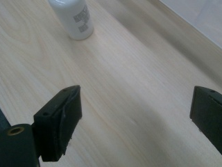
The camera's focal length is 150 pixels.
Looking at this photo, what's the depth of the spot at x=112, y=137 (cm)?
14.1 cm
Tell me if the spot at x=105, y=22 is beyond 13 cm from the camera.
yes
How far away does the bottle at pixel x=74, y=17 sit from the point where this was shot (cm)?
14.1 cm
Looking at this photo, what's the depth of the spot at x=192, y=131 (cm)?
13.5 cm
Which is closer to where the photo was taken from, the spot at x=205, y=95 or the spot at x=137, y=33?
the spot at x=205, y=95
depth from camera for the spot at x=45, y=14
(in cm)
19.1 cm
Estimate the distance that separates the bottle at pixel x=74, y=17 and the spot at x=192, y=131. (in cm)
15.2 cm
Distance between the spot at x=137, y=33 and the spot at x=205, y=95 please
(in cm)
11.2 cm
